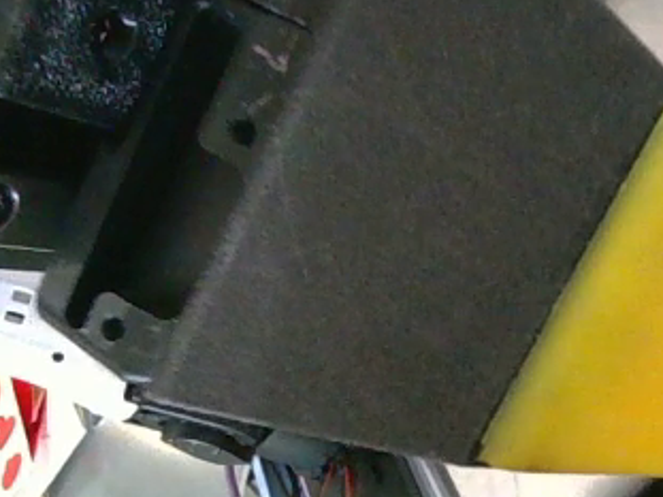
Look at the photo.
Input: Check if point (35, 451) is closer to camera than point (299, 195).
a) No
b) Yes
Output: a) No
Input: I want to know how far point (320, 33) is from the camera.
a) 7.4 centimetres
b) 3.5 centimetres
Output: a) 7.4 centimetres
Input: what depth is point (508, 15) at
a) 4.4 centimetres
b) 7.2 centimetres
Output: b) 7.2 centimetres
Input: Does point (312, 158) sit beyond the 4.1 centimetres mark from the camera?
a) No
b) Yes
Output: b) Yes
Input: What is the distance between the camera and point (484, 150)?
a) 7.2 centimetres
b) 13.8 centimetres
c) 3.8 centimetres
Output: a) 7.2 centimetres
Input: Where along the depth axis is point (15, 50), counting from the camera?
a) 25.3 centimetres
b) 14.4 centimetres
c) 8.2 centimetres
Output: c) 8.2 centimetres
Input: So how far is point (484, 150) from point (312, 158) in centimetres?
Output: 1.5 centimetres
